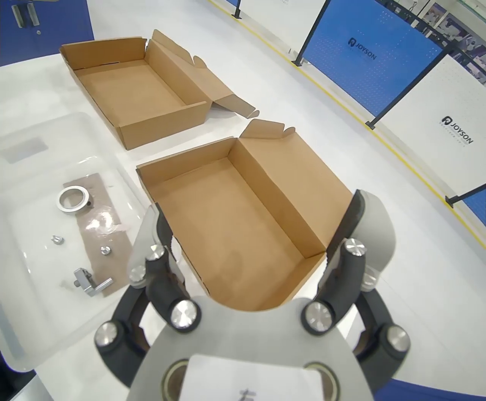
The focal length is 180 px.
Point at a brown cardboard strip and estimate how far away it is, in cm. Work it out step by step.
Location: (98, 221)
Edges: (82, 240), (122, 227)
Size in the image = √((122 − 82)² + (240 − 227)²) = 42 px
Physical size ≈ 6.2 cm
Depth = focal length × physical size / size in the image = 180 × 6.2 / 42 = 26.6 cm
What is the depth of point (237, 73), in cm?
213.1
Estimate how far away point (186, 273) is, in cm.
30.1
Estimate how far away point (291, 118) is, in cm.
202.4
